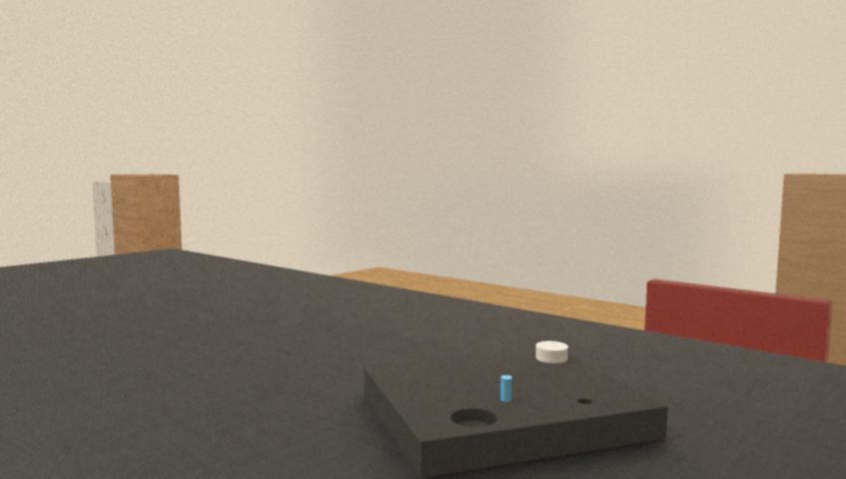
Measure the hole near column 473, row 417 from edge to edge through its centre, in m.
0.03 meters

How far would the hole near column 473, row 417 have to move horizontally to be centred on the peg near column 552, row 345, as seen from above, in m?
0.14 meters

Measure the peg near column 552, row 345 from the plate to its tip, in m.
0.01 meters

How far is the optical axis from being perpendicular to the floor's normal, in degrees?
7°

